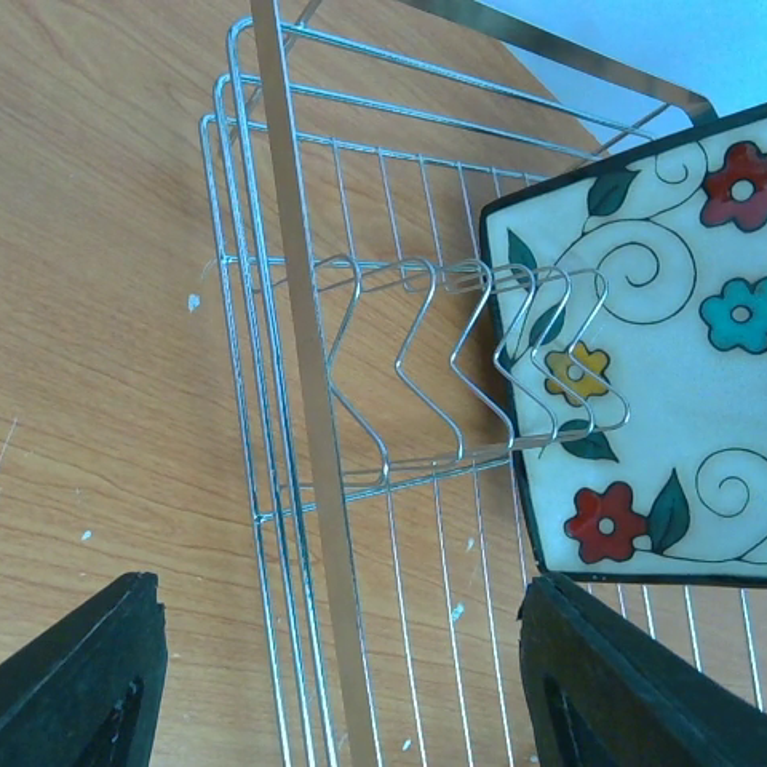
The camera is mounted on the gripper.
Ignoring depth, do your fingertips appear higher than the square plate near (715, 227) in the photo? No.
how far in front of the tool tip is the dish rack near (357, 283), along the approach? 0.248 m.
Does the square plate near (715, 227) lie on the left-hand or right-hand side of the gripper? Right.
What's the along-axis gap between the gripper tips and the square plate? 0.221 m.
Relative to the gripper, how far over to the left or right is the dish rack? Right 0.007 m.
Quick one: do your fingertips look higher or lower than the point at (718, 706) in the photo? Higher.
